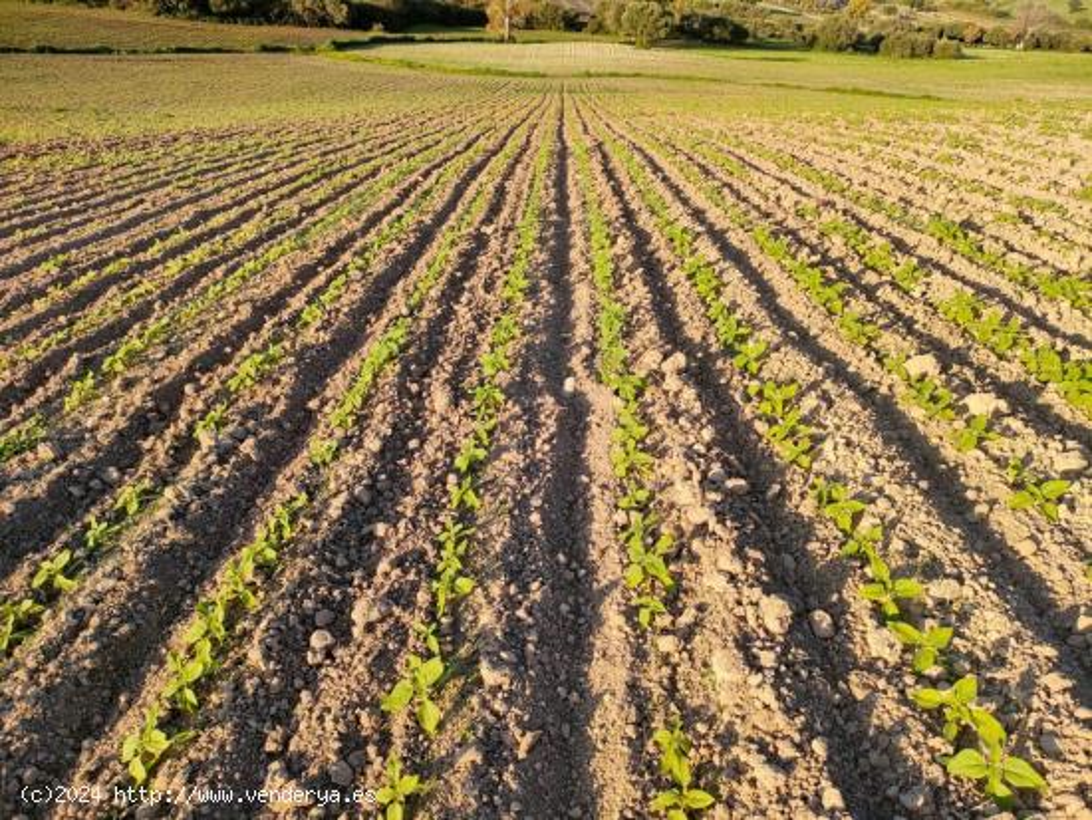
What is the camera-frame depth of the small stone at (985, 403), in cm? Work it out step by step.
Opposite edges: (962, 403), (1007, 405)
True span across the line of sight ≈ 38.7 cm
Span in pixels = sqrt((1007 - 962)^2 + (405 - 403)^2) = 45 px
Focal length ≈ 670 px
Depth = focal length * true span / span in pixels = 670 * 38.7 / 45 = 576.2 cm
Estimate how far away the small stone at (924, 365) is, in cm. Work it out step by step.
Opposite edges: (904, 367), (940, 364)
True span across the line of sight ≈ 35.1 cm
Span in pixels = sqrt((940 - 904)^2 + (367 - 364)^2) = 36 px
Depth = focal length * true span / span in pixels = 670 * 35.1 / 36 = 653.2 cm
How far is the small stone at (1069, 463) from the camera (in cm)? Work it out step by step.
Opposite edges: (1054, 462), (1088, 462)
True span across the line of sight ≈ 26.1 cm
Span in pixels = 1088 - 1054 = 34 px
Depth = focal length * true span / span in pixels = 670 * 26.1 / 34 = 514.3 cm
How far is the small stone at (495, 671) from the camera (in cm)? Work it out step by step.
Opposite edges: (479, 674), (511, 674)
True span across the line of sight ≈ 18.9 cm
Span in pixels = 511 - 479 = 32 px
Depth = focal length * true span / span in pixels = 670 * 18.9 / 32 = 395.7 cm
